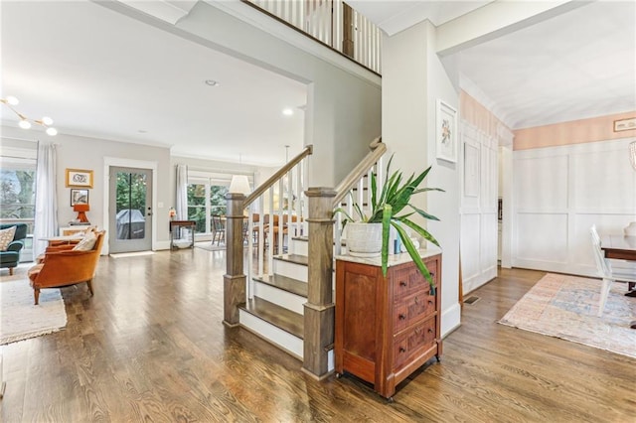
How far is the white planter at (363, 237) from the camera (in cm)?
185.4
